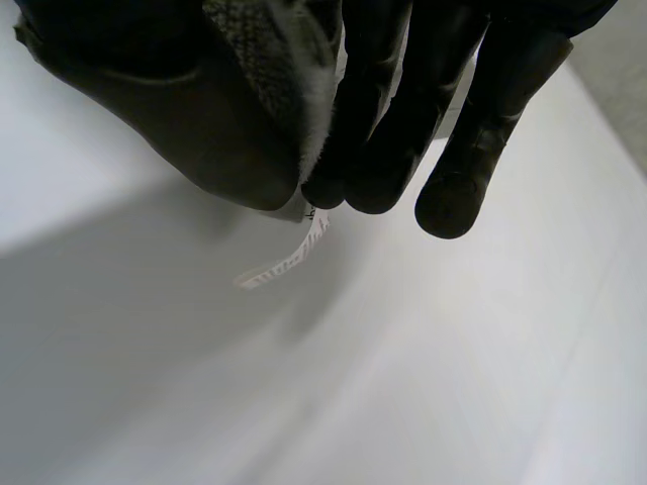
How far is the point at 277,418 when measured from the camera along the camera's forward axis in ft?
0.574

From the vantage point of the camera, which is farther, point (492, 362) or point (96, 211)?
point (492, 362)

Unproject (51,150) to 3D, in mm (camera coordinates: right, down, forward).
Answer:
(-109, -36, 160)

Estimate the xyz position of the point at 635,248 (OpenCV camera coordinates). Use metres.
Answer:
(0.368, 0.010, 0.459)

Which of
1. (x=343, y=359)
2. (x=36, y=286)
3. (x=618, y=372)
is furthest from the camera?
(x=618, y=372)

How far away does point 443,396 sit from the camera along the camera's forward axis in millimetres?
226

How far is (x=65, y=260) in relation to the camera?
152 millimetres

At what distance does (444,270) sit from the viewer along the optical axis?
0.852 feet

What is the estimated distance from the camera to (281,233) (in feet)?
0.670

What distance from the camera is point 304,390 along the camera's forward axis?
0.608 ft

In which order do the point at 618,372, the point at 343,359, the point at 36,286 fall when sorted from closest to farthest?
the point at 36,286
the point at 343,359
the point at 618,372

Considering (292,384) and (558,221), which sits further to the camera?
(558,221)

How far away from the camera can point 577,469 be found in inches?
10.58

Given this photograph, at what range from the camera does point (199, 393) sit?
0.533ft

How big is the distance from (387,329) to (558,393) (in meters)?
0.159

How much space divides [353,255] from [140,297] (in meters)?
0.111

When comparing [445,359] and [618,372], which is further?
[618,372]

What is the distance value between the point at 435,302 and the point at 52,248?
7.89 inches

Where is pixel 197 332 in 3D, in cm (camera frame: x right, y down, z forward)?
(-5.2, 4.0, 16.9)

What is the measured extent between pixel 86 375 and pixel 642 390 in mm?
436

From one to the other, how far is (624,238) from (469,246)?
0.292 m

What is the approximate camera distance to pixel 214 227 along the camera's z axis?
18.6cm

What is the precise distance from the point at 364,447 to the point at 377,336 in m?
0.054
